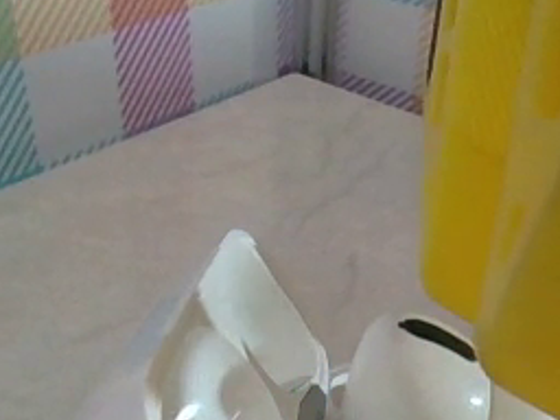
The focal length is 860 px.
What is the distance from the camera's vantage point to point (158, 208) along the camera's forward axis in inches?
25.40

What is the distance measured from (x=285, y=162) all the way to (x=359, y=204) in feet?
0.285

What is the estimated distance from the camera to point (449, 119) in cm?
10.4

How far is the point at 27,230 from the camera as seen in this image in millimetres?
615

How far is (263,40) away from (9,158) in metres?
0.306

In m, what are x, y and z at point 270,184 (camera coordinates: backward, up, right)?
(-0.682, 0.018, -0.006)

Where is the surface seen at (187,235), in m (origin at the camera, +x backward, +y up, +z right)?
(-0.614, -0.019, -0.063)

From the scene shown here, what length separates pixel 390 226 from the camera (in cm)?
63.1

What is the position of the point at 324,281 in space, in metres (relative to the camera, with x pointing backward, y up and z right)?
(-0.567, -0.047, 0.030)

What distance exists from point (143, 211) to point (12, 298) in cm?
12.9

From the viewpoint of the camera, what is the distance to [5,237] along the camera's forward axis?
606 millimetres

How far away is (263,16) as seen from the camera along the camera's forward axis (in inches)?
34.80

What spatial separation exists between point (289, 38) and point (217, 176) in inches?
11.31

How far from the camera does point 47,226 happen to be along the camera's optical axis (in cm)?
61.9

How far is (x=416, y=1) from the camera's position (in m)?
0.861

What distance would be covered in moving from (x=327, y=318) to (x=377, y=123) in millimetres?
307

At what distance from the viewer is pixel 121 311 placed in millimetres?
533
